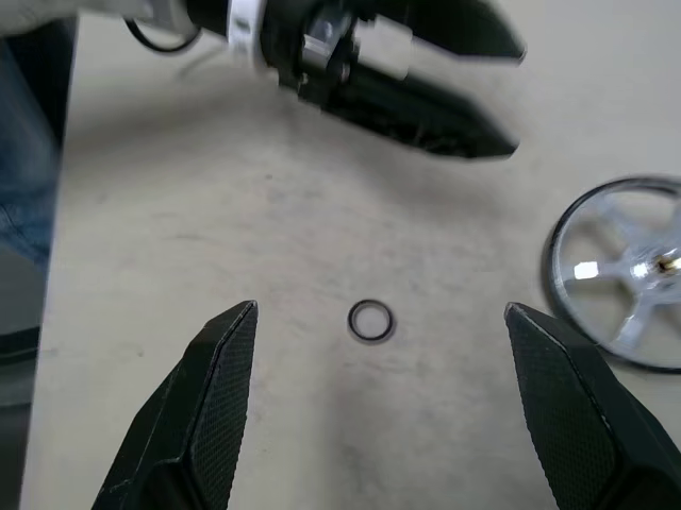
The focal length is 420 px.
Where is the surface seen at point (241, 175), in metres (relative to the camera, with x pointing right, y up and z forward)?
(-0.055, 0.046, 0.242)

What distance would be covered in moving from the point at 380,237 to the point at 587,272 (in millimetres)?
96

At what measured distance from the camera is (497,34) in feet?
0.59

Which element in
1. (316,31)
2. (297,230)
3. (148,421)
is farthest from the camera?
(297,230)

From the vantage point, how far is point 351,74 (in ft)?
0.51

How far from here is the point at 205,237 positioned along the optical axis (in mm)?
219

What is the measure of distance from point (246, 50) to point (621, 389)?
0.504 feet

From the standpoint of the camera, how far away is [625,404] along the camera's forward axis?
0.07 meters

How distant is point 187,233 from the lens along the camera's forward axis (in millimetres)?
221

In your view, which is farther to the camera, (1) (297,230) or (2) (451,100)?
(1) (297,230)

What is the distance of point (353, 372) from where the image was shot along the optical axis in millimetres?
179

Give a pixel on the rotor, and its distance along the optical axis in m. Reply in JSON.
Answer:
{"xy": [628, 273], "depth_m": 0.177}

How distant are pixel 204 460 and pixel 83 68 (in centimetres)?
32.3

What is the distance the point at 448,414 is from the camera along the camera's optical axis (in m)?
0.17

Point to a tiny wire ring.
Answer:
(370, 321)

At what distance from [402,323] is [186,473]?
0.460 feet

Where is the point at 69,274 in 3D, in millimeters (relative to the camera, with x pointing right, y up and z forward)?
(-133, -9, 207)

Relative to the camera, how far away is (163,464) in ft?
0.20

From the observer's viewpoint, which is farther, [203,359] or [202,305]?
[202,305]
